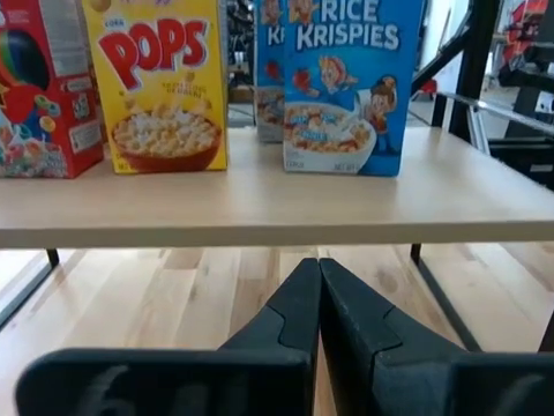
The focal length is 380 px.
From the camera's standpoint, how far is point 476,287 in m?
0.370

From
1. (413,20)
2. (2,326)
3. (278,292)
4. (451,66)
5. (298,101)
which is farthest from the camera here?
(451,66)

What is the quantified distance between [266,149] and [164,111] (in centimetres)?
8.7

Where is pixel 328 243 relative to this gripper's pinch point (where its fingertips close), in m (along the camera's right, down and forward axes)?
(0.012, -0.003, 0.073)

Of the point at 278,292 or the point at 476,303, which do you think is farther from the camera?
the point at 476,303

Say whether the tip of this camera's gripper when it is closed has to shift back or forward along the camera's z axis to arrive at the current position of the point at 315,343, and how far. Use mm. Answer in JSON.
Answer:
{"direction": "back", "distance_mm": 49}

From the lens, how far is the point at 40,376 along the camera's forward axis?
36 mm

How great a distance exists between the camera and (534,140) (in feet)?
2.570

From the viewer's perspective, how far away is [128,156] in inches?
9.41

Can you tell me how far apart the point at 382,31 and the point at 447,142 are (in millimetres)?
142

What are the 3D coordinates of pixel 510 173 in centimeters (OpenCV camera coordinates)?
(15.2, -2.2, 23.7)

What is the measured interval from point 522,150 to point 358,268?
22.50 inches

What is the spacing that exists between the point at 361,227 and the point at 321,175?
0.069 meters

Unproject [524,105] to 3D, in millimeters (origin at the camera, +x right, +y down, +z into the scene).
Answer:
(2267, -935, 3339)

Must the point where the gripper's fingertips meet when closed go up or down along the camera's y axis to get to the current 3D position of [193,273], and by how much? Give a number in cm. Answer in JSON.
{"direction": "down", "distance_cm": 4.8}

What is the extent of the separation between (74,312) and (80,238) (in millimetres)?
198

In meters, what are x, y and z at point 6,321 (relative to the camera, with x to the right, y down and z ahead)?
(-0.237, 0.100, 0.330)

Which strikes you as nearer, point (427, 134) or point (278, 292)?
point (278, 292)

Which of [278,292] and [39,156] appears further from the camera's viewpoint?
[39,156]

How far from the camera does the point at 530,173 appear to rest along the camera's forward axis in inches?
30.04

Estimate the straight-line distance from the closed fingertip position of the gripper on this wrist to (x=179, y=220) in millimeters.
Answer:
98

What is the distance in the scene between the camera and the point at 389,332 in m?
0.063

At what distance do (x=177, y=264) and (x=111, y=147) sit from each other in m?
0.199

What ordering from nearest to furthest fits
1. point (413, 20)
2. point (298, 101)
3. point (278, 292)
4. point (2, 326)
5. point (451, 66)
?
point (278, 292)
point (413, 20)
point (298, 101)
point (2, 326)
point (451, 66)

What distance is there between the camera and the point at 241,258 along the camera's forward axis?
0.417 m

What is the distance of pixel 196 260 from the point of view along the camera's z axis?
1.363 feet

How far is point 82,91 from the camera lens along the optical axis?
0.790 ft
